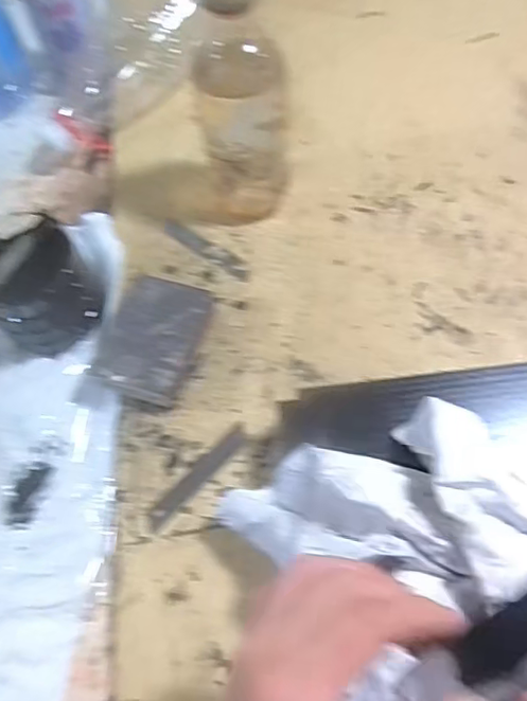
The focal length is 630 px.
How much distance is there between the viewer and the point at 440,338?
1.682ft

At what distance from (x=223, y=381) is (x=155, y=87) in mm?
336

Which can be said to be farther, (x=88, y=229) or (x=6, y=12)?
(x=6, y=12)

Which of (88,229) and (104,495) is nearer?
(104,495)

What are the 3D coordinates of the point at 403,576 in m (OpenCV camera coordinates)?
(0.076, 0.122, 0.338)

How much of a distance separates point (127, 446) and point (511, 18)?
63.6 centimetres

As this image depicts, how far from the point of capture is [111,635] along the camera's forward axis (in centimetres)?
43.1

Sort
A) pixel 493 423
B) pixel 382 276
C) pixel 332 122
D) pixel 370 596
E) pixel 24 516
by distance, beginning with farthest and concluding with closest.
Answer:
pixel 332 122
pixel 382 276
pixel 24 516
pixel 493 423
pixel 370 596

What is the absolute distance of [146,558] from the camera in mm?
445

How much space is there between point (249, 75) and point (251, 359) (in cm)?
22.0

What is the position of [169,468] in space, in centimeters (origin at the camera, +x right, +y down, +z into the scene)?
(-7.1, 9.0, 47.6)

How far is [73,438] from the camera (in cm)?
50.9

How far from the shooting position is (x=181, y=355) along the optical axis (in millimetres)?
495

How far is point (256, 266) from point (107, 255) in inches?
5.29

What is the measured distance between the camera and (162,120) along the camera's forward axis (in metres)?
0.661

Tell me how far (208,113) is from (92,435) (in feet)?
0.888

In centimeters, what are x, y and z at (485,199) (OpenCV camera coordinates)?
(20.7, -14.1, 58.4)

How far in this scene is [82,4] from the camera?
2.062 feet

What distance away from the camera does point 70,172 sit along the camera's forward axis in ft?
2.125

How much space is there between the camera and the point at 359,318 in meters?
0.524

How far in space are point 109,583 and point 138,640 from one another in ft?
0.150

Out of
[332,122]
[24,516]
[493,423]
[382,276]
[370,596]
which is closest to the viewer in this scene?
[370,596]

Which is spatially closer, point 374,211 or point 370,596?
point 370,596
